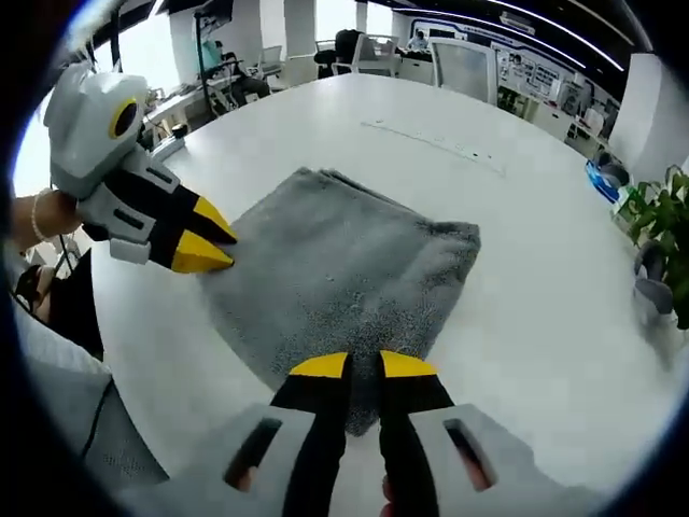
Pixel x=350, y=443 and the table near x=538, y=248: which of them is farther from the lens?
A. pixel x=350, y=443
B. the table near x=538, y=248
Answer: B.
Give the depth of pixel x=382, y=67 relative to the camera.
A. 169.6 centimeters
B. 105.5 centimeters
Answer: A.
please estimate depth for pixel x=282, y=153
A. 13.7 centimeters
B. 21.1 centimeters
C. 49.5 centimeters
D. 32.3 centimeters
Answer: D.
How far does the camera sit from pixel x=384, y=139?
A. 34.9 centimeters
B. 11.0 centimeters
C. 62.1 centimeters
D. 19.6 centimeters
Answer: A.
Does pixel x=244, y=101 or pixel x=504, y=264 sit farther from the camera?
A. pixel x=504, y=264
B. pixel x=244, y=101
Answer: B.
I want to know how far pixel x=176, y=326 is from the camera.
A. 2.1 centimeters
B. 15.1 centimeters
C. 4.0 centimeters
D. 7.8 centimeters
Answer: B.
